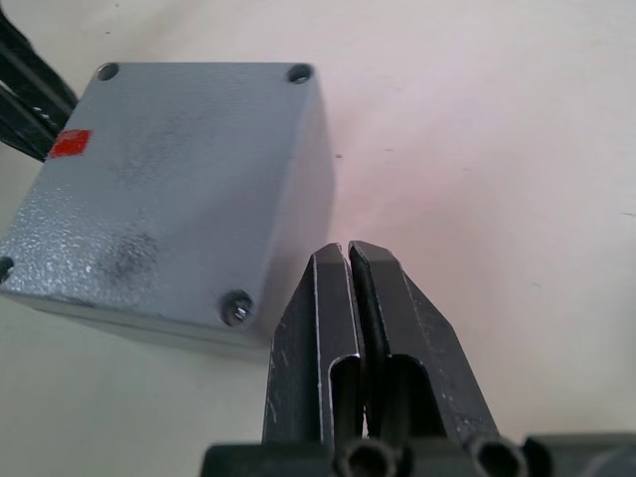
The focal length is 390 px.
depth reading for the screw seen at column 236, row 311 = 8 centimeters.
the spot at column 537, row 279 observed depth = 12 centimeters.
the screw seen at column 236, row 311 to the spot at column 190, row 353 straight line = 6 centimeters.
